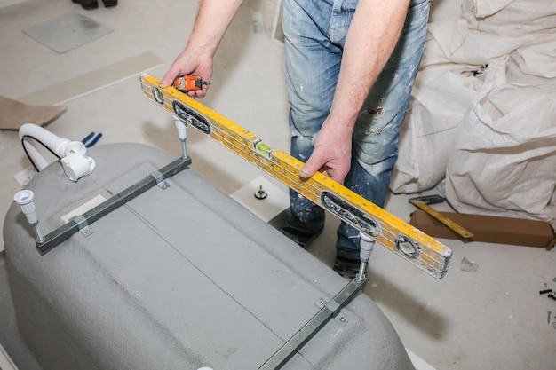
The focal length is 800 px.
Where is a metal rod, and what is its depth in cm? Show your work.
Position in the image: (111, 204)
Edge pixels: (38, 248), (189, 158)
Size in pixels = √((189 − 38)² + (248 − 158)²) = 176 px
Real size ≈ 48.7 cm
Depth = focal length × real size / size in pixels = 800 × 48.7 / 176 = 221.4 cm
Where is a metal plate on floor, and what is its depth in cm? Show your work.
Position in the image: (67, 32)
Edge pixels: (24, 33), (111, 28)
Size in pixels = √((111 − 24)² + (33 − 28)²) = 87 px
Real size ≈ 46.4 cm
Depth = focal length × real size / size in pixels = 800 × 46.4 / 87 = 426.7 cm
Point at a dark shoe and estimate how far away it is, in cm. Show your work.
Position in the image: (300, 234)
Edge pixels: (280, 230), (316, 237)
Size in pixels = √((316 − 280)² + (237 − 230)²) = 37 px
Real size ≈ 13.7 cm
Depth = focal length × real size / size in pixels = 800 × 13.7 / 37 = 296.2 cm
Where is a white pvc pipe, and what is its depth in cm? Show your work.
Position in the image: (59, 149)
Edge pixels: (19, 131), (92, 169)
Size in pixels = √((92 − 19)² + (169 − 131)²) = 82 px
Real size ≈ 23.9 cm
Depth = focal length × real size / size in pixels = 800 × 23.9 / 82 = 233.2 cm
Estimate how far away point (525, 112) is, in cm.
276.2
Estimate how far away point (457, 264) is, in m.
2.962
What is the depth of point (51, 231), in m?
2.188
